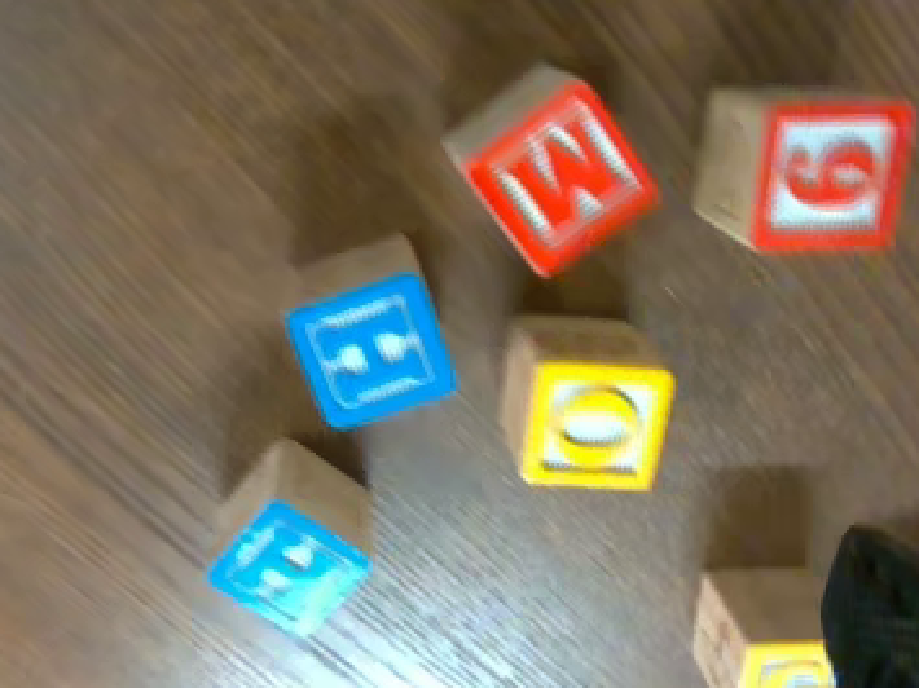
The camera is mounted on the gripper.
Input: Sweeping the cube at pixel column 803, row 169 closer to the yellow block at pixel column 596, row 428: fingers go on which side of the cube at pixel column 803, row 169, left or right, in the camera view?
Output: right
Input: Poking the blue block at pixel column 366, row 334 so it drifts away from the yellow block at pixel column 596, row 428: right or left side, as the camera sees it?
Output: right
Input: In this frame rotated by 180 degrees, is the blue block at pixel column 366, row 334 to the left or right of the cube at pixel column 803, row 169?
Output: right
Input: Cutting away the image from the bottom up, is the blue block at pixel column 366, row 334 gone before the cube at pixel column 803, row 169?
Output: yes
